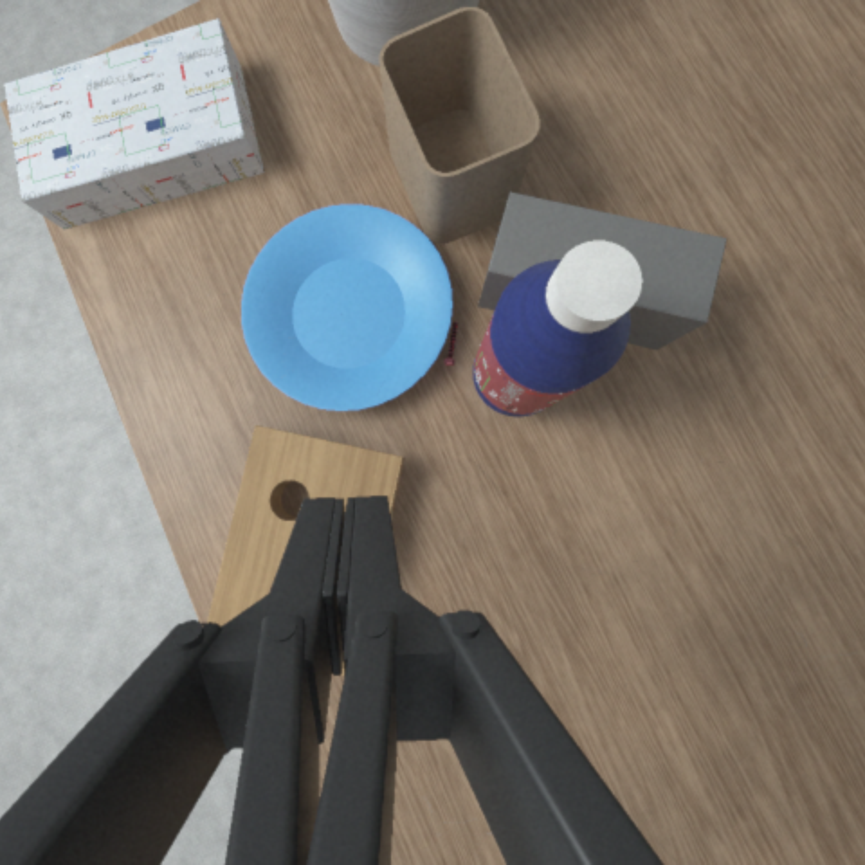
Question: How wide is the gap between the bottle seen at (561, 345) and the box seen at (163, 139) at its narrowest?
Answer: Roughly 210 mm.

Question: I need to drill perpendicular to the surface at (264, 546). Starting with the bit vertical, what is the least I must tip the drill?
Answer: Roughly 0 degrees.

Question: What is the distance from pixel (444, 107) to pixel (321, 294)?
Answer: Roughly 161 mm.

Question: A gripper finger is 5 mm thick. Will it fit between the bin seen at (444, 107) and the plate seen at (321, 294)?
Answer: Yes.

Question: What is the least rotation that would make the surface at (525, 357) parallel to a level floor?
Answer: Roughly 59 degrees.

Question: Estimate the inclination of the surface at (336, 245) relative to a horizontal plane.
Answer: Roughly 28 degrees.

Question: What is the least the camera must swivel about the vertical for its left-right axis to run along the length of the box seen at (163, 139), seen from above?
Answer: Roughly 14 degrees.

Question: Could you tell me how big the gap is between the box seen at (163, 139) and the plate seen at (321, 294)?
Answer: Roughly 57 mm.

